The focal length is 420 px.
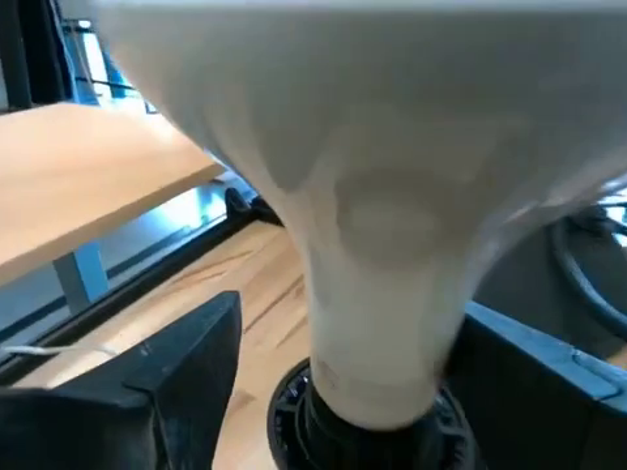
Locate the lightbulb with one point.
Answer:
(393, 196)

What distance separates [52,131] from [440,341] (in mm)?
1017

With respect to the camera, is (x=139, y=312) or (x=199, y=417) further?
(x=139, y=312)

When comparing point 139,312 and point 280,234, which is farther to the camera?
point 280,234

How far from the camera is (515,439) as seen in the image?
75mm

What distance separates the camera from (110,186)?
625mm

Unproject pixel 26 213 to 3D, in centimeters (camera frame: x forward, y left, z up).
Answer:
(53.9, 38.2, 2.9)

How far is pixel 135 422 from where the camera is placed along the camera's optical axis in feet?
0.170

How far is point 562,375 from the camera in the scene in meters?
0.065

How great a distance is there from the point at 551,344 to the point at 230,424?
12.74 inches

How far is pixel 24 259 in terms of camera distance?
457 mm

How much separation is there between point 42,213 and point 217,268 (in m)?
0.244

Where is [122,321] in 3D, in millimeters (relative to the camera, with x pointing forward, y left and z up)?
(457, 213, -97)

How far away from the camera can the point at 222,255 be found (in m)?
0.580

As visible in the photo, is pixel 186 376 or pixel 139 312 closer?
pixel 186 376

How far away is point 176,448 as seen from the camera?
0.066m

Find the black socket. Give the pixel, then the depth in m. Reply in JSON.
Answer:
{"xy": [314, 424], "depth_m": 0.107}

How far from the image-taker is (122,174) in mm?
663

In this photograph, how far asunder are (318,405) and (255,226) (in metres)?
0.560
